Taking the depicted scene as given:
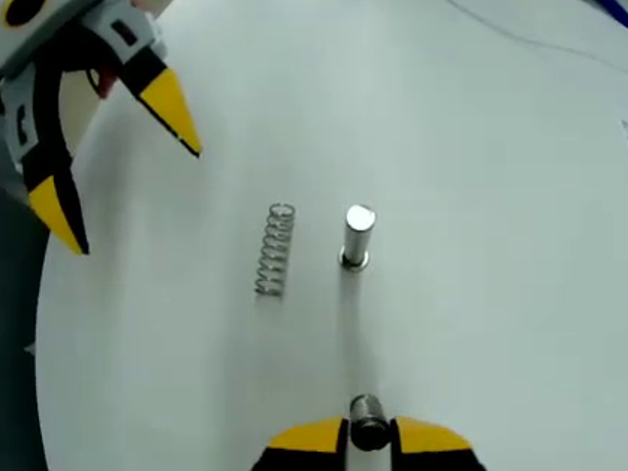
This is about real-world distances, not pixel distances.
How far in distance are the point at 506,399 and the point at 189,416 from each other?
0.632 feet

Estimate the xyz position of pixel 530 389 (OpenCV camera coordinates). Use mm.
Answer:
(132, 95, 144)

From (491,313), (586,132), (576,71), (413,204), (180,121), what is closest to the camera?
(180,121)

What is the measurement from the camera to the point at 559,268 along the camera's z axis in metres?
0.17

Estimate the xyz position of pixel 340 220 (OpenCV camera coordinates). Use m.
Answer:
(0.016, -0.009, 0.191)

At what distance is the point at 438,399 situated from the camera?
149 mm

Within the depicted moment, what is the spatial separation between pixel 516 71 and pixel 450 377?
0.30 m

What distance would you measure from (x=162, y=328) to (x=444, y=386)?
6.83 inches

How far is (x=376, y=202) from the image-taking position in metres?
0.20

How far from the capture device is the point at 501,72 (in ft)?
0.79

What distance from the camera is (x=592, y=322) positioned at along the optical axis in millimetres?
154

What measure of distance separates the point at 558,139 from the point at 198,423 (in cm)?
35.4

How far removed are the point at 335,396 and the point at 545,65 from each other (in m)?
0.39

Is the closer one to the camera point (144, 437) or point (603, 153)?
point (144, 437)

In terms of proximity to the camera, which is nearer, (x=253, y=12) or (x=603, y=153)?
(x=603, y=153)

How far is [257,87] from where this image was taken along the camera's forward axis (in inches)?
9.42

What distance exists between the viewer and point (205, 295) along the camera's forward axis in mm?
181

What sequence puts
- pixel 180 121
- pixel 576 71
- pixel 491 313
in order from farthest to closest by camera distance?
pixel 576 71
pixel 491 313
pixel 180 121

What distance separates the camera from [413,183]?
0.650 feet

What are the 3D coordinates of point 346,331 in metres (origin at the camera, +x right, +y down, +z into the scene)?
(0.017, 0.053, 0.168)

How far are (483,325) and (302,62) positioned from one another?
25.1 centimetres

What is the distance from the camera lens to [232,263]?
0.611 ft

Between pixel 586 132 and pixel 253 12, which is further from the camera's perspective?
pixel 253 12
